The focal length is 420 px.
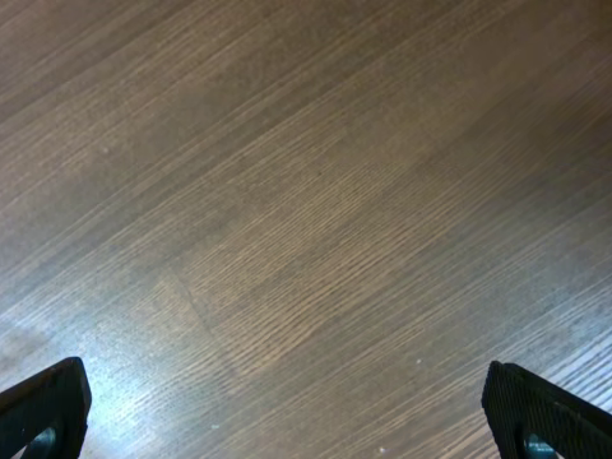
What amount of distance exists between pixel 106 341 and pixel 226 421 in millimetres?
107

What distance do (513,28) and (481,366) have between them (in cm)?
24.7

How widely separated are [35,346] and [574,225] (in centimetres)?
40.6

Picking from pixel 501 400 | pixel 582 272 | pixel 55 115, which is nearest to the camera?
pixel 501 400

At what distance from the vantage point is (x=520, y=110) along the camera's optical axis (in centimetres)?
30.3

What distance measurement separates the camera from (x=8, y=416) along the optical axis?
0.218 feet

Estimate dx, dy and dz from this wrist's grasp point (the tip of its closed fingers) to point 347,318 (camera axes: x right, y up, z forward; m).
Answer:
(0.032, -0.029, 0.203)

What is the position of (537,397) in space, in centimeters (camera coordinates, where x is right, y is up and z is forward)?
(4.3, -3.1, 7.8)

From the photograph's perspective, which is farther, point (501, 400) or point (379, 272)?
point (379, 272)

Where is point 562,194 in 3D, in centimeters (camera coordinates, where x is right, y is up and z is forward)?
(18.3, 2.5, 29.7)

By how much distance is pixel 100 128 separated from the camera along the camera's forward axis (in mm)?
317

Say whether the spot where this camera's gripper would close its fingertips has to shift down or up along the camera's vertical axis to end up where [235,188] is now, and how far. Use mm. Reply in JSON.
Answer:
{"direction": "up", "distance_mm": 65}

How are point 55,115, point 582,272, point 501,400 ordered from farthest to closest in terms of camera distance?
1. point 55,115
2. point 582,272
3. point 501,400

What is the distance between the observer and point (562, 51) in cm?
30.4

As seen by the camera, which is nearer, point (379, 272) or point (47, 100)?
point (379, 272)

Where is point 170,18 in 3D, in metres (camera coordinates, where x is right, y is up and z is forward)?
(-0.107, 0.166, 0.321)

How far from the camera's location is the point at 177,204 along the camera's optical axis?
1.016 feet

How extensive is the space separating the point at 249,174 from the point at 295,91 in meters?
0.072

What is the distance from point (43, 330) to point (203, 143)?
0.187m

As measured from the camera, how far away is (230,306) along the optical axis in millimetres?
302

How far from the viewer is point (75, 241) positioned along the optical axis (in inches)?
12.26

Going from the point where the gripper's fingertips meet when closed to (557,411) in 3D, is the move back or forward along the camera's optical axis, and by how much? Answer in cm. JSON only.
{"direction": "back", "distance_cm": 2.3}

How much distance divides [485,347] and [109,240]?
28.6cm

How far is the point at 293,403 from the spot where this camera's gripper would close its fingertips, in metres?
0.220

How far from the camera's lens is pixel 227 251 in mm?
305

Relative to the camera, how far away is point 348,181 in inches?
12.00
